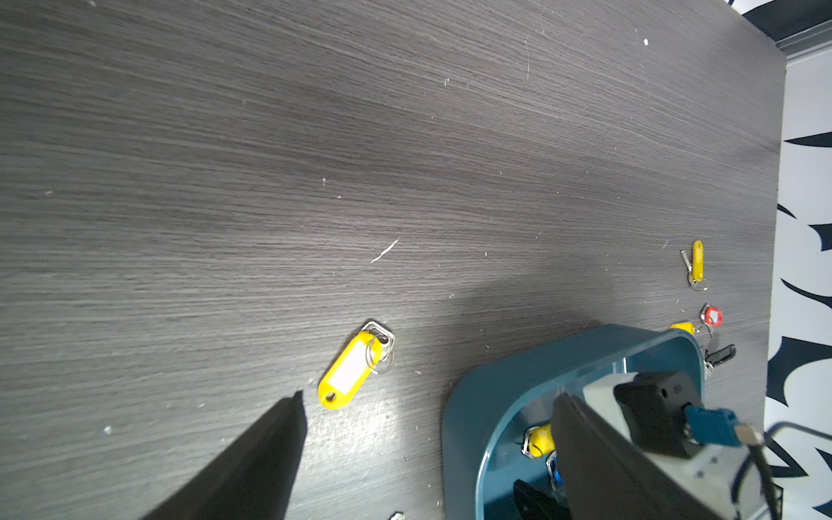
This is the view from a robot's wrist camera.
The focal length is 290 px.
Input: Tell me how wide the yellow-tagged key at 345,378 is.
Output: 0.9 inches
Input: Estimate the distance between the camera and the yellow-tagged key at 345,378.
Output: 7.2 inches
